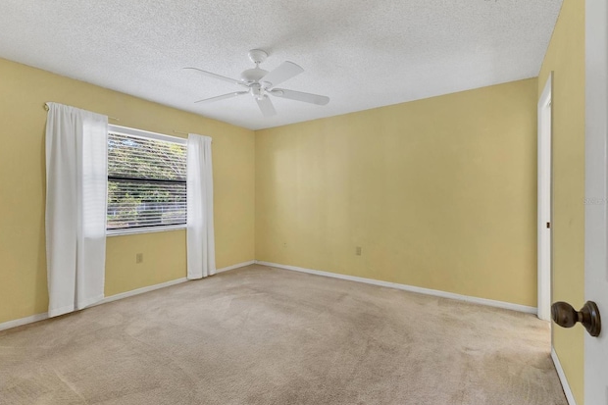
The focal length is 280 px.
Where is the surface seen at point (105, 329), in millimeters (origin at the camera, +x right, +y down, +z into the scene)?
(-1897, 1216, 2702)

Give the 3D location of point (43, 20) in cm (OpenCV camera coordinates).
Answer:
(-194, -136, 210)

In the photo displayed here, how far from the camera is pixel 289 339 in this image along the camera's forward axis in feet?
8.24

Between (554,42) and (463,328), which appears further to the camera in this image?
(463,328)

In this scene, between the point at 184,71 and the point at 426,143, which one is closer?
the point at 184,71

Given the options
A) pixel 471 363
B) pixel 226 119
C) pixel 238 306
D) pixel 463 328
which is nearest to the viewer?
pixel 471 363

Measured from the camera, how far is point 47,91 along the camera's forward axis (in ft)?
9.79

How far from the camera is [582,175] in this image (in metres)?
1.47

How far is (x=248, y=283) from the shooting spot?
4.17 meters

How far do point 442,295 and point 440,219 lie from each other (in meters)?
0.97

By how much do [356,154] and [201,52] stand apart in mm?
2535

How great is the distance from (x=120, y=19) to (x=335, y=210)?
343 cm

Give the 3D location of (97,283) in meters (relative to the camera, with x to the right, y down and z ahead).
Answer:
(-2.41, 0.95, 3.31)

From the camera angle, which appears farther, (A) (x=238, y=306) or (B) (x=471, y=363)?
(A) (x=238, y=306)

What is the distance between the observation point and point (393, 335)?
101 inches

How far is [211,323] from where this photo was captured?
2.86 metres

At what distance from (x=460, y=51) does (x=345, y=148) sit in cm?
207

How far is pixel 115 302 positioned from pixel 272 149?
3337mm

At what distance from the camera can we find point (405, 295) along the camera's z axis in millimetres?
3636

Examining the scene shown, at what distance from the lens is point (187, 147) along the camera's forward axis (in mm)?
4338

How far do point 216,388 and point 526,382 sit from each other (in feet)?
6.86

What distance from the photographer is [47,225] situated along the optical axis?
9.67 ft

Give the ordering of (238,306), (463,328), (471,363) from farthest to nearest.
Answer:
1. (238,306)
2. (463,328)
3. (471,363)
